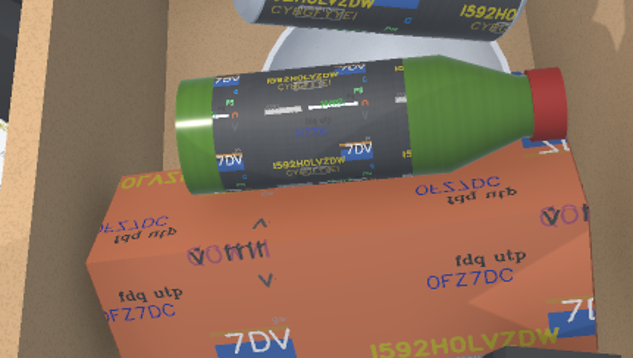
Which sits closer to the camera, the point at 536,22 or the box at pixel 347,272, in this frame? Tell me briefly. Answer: The box at pixel 347,272 is nearer.
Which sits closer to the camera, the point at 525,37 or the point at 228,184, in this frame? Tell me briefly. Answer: The point at 228,184 is nearer.
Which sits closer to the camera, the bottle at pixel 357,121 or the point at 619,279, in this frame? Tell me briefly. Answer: The bottle at pixel 357,121 is nearer.
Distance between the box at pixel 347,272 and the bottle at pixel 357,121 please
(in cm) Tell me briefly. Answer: 6.3 cm or so.
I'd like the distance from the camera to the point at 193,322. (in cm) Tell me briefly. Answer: Roughly 42.3 cm.
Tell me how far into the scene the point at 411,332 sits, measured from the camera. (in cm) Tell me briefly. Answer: Roughly 41.9 cm from the viewpoint.
